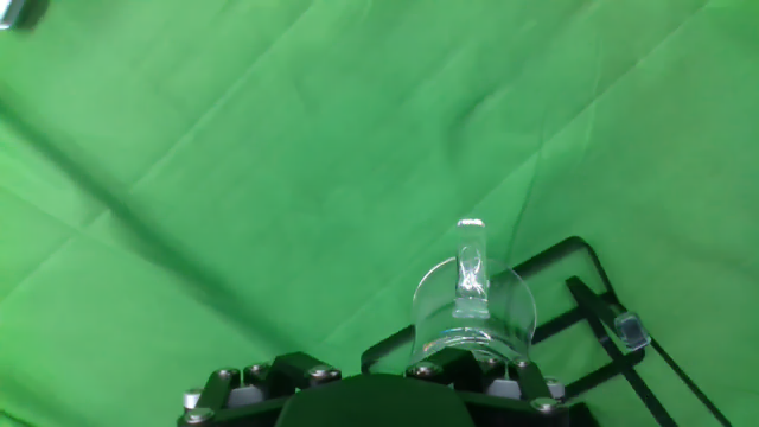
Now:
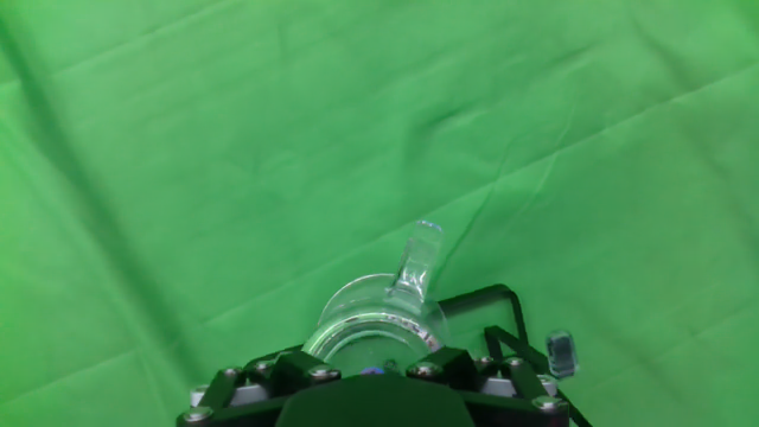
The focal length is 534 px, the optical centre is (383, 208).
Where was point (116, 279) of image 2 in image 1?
[241, 328]
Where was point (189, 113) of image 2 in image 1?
[248, 181]
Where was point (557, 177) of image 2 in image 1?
[602, 123]
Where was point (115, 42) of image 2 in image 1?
[167, 144]
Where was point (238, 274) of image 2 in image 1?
[335, 296]
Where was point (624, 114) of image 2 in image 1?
[656, 39]
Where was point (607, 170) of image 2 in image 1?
[652, 99]
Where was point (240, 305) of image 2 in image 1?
[345, 320]
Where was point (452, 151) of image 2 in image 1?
[490, 134]
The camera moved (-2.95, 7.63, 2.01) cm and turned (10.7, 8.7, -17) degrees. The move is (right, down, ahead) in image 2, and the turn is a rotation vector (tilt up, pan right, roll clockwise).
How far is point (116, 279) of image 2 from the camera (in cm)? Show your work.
Same point in image 1: (241, 328)
Lens distortion: small
Without the rotation = (241, 328) rotated by (-10.7, -8.7, 17) degrees = (91, 382)
Disparity in y = 382 − 279 = 103 px
Pixels from centre = 382 − 208 = 174 px
Depth = (focal length × move down − pixels from centre × move ahead) / disparity = (534 × 7.63 − 174 × 2.01) / 103 = (4074.42 − 349.74) / 103 = 3724.68 / 103 = 36.2 cm
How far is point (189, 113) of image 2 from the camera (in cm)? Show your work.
Same point in image 1: (248, 181)
Lens distortion: small
Without the rotation = (248, 181) rotated by (-10.7, -8.7, 17) degrees = (158, 228)
Disparity in y = 228 − 113 = 115 px
Pixels from centre = 228 − 208 = 20 px
Depth = (focal length × move down − pixels from centre × move ahead) / disparity = (534 × 7.63 − 20 × 2.01) / 115 = (4074.42 − 40.2) / 115 = 4034.22 / 115 = 35.1 cm
